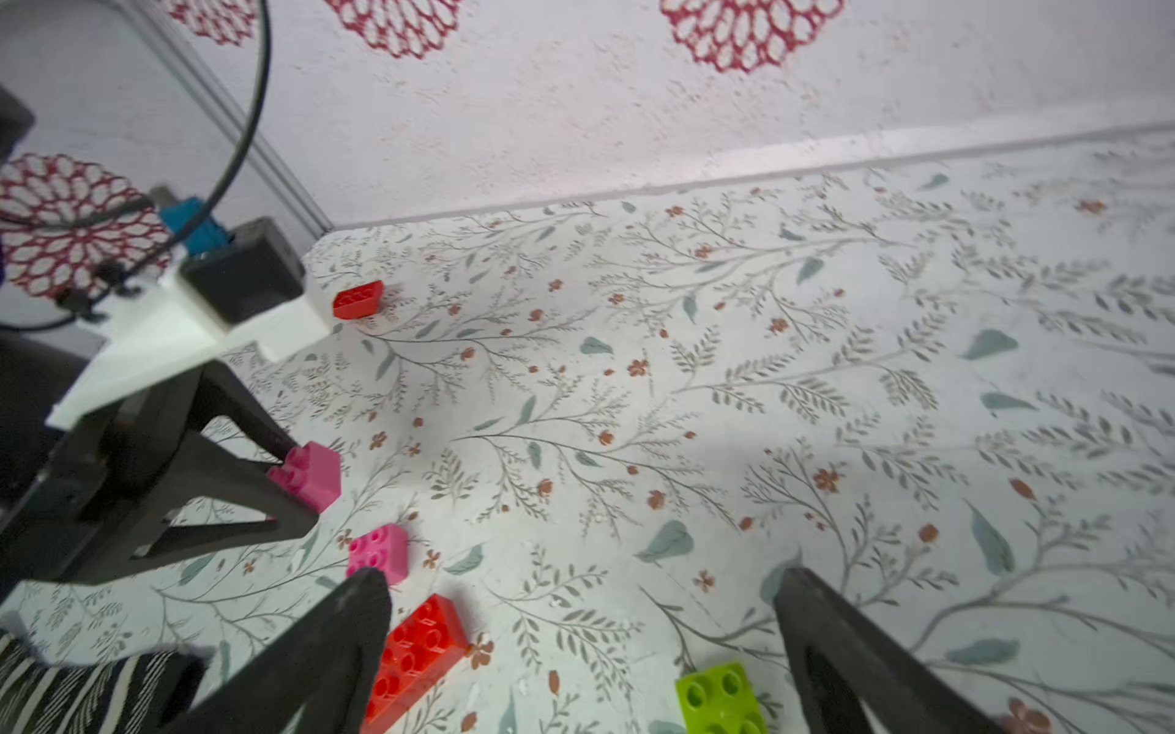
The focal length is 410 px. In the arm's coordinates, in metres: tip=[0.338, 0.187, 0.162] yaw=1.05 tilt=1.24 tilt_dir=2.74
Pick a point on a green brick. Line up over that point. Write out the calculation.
Green brick: at (720, 698)
Where the gripper would land: (678, 683)
Gap right in the image: about 0.017 m
Gap up in the image: about -0.005 m
Image right, in the arm's axes = (cos(yaw), sin(yaw)) = (cos(1.05), sin(1.05)) = (0.498, 0.867)
Image up, in the arm's axes = (-sin(yaw), cos(yaw)) = (-0.867, 0.498)
Move = gap right * image right + gap up * image up = 0.017 * (0.498, 0.867) + (-0.005) * (-0.867, 0.498) = (0.013, 0.012) m
New position = tip + move = (0.338, 0.187) + (0.013, 0.012) = (0.351, 0.199) m
Distance to move = sqrt(0.013^2 + 0.012^2) = 0.018 m
Lined up before the move (within 0.02 m)? 0.018 < 0.02, so yes
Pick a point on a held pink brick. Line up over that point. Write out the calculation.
Held pink brick: at (310, 472)
Where the gripper would land: (678, 683)
Gap right in the image: about -0.168 m
Gap up in the image: about 0.080 m
Image right, in the arm's axes = (cos(yaw), sin(yaw)) = (cos(1.05), sin(1.05)) = (0.498, 0.867)
Image up, in the arm's axes = (-sin(yaw), cos(yaw)) = (-0.867, 0.498)
Move = gap right * image right + gap up * image up = -0.168 * (0.498, 0.867) + 0.080 * (-0.867, 0.498) = (-0.153, -0.106) m
New position = tip + move = (0.338, 0.187) + (-0.153, -0.106) = (0.185, 0.081) m
Distance to move = sqrt((-0.153)^2 + (-0.106)^2) = 0.186 m
Lined up before the move (within 0.02 m)? 0.186 >= 0.02, so no
